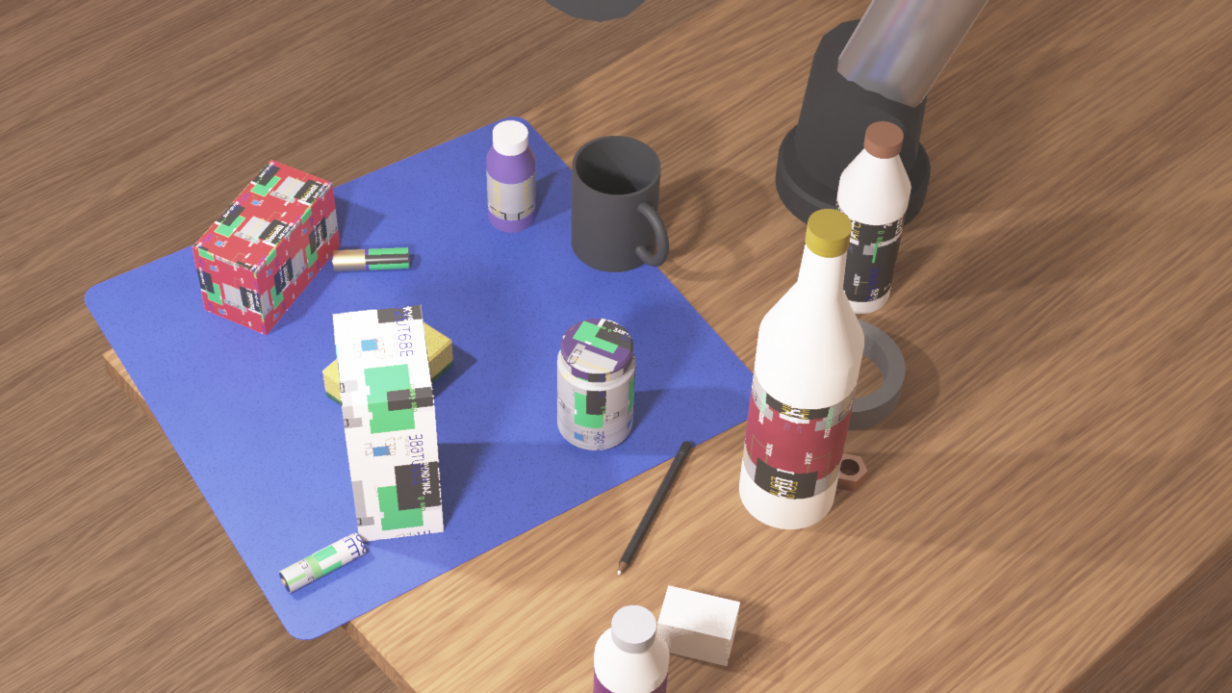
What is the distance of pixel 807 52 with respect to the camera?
1.835 meters

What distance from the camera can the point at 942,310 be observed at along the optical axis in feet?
5.304

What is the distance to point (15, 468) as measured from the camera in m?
2.358

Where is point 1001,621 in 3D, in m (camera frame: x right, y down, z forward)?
(0.291, 0.208, 1.411)

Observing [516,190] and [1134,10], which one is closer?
[516,190]

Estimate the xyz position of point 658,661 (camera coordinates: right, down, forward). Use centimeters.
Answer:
(2.9, 21.4, 126.9)

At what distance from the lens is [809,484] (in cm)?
141.9

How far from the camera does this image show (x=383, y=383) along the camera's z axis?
4.356 ft

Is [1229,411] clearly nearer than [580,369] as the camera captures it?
No

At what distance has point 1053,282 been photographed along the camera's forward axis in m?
1.642

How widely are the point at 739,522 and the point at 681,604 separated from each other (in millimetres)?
119

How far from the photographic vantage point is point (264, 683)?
7.107ft

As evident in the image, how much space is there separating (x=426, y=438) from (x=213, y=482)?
219 millimetres

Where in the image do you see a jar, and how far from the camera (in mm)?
[596, 384], 1440 mm

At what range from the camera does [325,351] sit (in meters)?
1.565

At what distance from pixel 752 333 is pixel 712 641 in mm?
329

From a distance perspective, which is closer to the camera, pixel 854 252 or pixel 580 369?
pixel 580 369

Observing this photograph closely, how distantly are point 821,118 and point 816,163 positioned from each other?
5.1 centimetres

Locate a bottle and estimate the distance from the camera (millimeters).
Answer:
[874,216], 1521 millimeters
